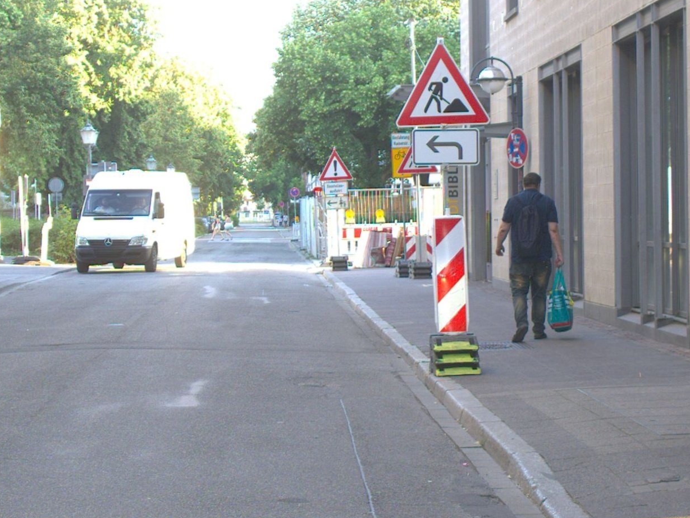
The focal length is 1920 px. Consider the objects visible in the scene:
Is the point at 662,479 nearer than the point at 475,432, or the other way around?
the point at 662,479

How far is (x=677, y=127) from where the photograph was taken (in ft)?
65.6

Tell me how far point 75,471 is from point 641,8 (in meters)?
11.8

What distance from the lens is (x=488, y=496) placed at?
424 inches

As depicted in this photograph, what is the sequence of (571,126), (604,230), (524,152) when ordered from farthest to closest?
(524,152) > (571,126) > (604,230)

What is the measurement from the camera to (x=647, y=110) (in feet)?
71.8

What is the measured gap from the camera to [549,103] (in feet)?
94.2

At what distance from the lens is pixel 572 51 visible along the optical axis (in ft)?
86.2

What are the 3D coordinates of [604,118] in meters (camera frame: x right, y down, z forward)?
(3.20, -1.72, 23.84)

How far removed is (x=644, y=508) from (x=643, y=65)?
41.4 feet

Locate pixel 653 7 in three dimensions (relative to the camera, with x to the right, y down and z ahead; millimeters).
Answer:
(3263, -2648, 20469)

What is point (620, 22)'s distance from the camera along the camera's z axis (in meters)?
22.7

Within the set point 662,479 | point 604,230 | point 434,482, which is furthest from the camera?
point 604,230

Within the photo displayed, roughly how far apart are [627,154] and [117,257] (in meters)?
24.7

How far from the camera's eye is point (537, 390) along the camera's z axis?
50.7ft

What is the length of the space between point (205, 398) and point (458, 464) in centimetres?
395

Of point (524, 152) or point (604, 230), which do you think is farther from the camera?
point (524, 152)

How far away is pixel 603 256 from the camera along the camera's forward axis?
23931 millimetres

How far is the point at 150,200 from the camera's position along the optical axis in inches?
1872

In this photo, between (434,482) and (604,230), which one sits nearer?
(434,482)

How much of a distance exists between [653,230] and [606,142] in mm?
2091

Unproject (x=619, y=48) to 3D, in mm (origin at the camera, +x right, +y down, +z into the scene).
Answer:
(3216, -2454, 22658)

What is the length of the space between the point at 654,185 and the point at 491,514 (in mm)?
12166
